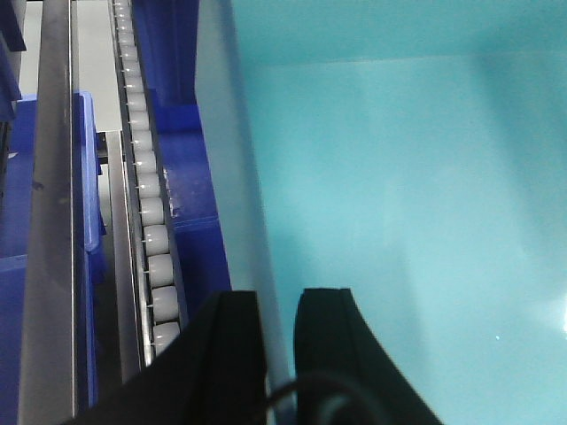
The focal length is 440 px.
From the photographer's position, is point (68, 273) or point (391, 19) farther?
point (68, 273)

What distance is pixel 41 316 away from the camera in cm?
34.5

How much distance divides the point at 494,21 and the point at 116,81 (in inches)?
19.72

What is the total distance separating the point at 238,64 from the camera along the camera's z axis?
0.122 metres

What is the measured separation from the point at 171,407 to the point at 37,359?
0.317 m

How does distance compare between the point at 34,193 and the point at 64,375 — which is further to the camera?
the point at 34,193

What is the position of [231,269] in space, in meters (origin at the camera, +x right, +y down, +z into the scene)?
(-0.015, 0.029, 0.164)

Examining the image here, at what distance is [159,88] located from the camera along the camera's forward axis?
50.5 cm

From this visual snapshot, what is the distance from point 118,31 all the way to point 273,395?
693 mm

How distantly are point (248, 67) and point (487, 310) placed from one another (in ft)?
0.584

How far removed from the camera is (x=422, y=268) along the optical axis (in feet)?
0.726

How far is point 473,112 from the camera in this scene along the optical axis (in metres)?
0.244

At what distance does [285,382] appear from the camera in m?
0.086

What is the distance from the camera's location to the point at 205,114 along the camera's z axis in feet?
0.633

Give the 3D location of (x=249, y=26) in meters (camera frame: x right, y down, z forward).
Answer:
(-0.012, -0.085, 0.225)

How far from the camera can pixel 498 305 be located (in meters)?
0.222

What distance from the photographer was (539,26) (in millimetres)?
244

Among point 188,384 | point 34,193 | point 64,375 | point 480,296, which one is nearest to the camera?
point 188,384

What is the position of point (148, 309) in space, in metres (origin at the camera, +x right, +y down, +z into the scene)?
(-0.118, 0.110, 0.418)

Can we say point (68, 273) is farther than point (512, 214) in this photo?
Yes

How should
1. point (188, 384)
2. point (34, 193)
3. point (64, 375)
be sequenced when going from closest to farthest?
point (188, 384), point (64, 375), point (34, 193)

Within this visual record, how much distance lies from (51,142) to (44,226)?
0.342 ft

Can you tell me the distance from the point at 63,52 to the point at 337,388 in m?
0.561
